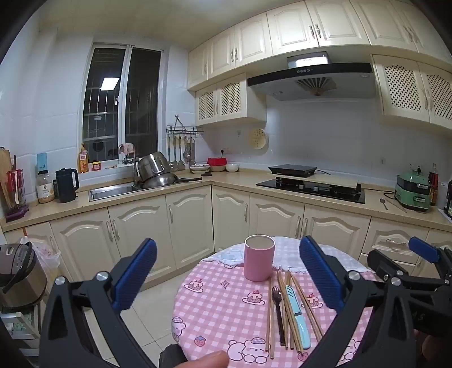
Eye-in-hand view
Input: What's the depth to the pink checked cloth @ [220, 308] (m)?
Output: Around 0.336 meters.
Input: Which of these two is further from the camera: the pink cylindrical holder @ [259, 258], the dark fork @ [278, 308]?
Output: The pink cylindrical holder is farther.
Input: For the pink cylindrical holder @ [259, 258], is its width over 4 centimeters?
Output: yes
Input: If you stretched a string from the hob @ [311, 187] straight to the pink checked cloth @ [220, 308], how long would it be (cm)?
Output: About 98.6 centimeters apart.
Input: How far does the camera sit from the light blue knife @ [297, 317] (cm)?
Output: Somewhere near 28.1 centimeters.
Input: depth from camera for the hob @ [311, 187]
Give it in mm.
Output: Estimated at 1080 millimeters.
